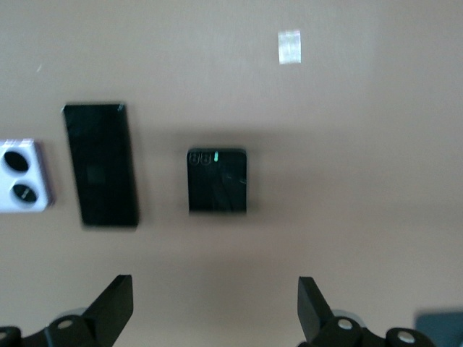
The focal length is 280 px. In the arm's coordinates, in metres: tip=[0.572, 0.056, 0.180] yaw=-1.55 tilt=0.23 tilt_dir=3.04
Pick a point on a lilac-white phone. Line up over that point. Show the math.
Lilac-white phone: pixel (22, 186)
Where the gripper would land: (228, 182)
Offset right in the picture ≈ -0.254 m
Offset up in the picture ≈ -0.001 m
Picture right, in the arm's axes = (cos(yaw), sin(yaw)) = (cos(-1.55), sin(-1.55)) = (0.021, -1.000)
Picture up, in the arm's axes = (-sin(yaw), cos(yaw)) = (1.000, 0.021)
Move = offset right × picture right + offset up × picture up = -0.254 × (0.021, -1.000) + (-0.001) × (1.000, 0.021) = (-0.006, 0.254) m
New position = tip + move = (0.572, 0.056) + (-0.006, 0.254) = (0.566, 0.310) m
Distance to move = √((-0.006)² + 0.254²) = 0.254 m
Lined up already (within 0.02 m)? 0.254 ≥ 0.02, so no
